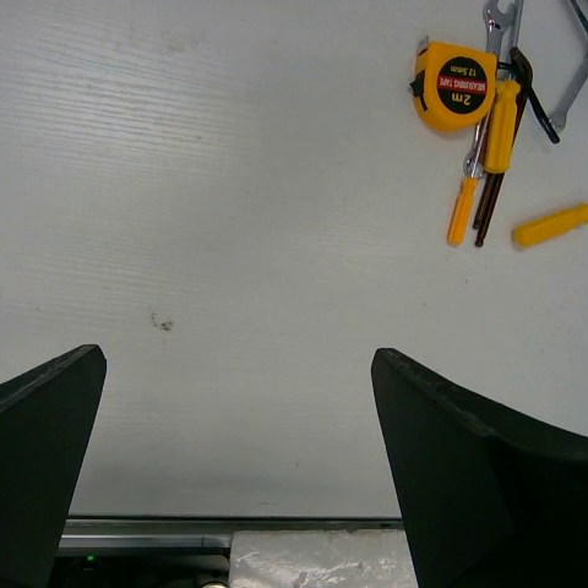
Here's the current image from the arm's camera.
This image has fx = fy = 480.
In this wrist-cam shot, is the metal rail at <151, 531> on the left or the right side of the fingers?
left
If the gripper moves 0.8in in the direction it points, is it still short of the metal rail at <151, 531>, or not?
nope
